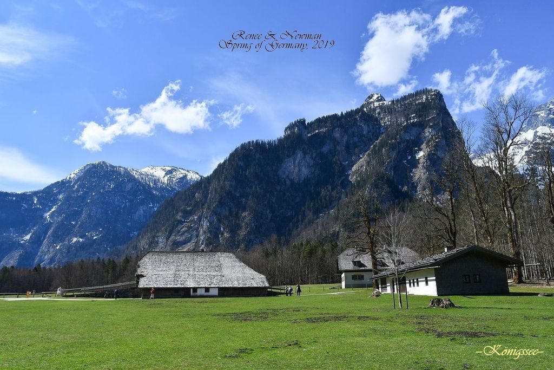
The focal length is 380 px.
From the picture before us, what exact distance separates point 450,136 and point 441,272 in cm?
2712

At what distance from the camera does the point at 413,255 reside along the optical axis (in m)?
75.2

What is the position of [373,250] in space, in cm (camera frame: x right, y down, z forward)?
(1408, 947, 5525)

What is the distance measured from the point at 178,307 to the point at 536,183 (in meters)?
51.2

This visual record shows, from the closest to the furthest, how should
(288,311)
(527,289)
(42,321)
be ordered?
(42,321) → (288,311) → (527,289)

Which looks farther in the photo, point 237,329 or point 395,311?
point 395,311

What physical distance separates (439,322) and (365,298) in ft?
71.5

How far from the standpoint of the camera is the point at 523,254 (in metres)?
60.8

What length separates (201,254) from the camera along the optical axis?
71.7m

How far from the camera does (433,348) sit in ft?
41.5

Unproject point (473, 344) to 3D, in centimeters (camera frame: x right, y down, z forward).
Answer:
(673, 548, 1301)

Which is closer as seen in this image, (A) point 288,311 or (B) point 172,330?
(B) point 172,330

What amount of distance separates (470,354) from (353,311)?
595 inches

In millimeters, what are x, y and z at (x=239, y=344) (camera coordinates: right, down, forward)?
(-1439, 6086, 14500)

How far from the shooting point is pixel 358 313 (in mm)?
25047

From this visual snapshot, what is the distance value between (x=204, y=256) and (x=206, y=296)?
13277mm

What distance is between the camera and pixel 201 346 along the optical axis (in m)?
14.1

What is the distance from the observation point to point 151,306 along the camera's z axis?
121ft

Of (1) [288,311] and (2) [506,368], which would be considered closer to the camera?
(2) [506,368]

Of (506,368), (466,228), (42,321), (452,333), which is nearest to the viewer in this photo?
(506,368)

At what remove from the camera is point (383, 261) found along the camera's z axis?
68188mm

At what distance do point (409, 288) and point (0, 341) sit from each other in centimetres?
4098

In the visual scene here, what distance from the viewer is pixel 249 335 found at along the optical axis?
16.8m
